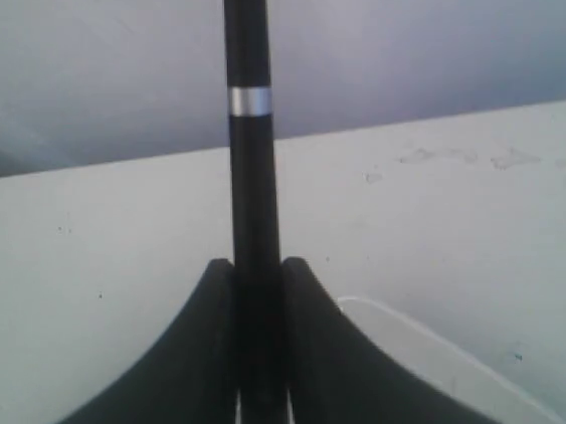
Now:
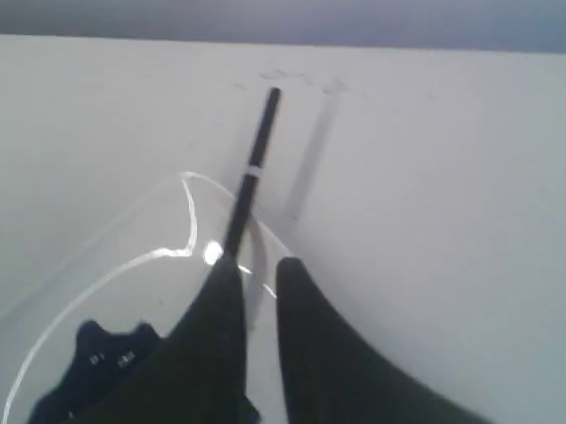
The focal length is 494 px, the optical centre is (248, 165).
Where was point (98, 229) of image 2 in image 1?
hidden
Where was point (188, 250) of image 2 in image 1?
hidden
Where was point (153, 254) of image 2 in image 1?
hidden
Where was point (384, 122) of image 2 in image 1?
out of view
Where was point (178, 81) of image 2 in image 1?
[295, 182]
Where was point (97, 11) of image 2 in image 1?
[193, 127]
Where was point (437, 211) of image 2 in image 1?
out of view
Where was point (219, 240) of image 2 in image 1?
hidden
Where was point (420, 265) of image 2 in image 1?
out of view
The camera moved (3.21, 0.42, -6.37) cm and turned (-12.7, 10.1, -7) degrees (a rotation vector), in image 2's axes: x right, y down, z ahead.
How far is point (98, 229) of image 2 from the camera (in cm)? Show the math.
Match in image 1: hidden, so can't triangulate
Depth by eye: about 35.1 cm
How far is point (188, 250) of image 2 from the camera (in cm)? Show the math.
Match in image 1: hidden, so can't triangulate
Depth by eye: about 31.0 cm
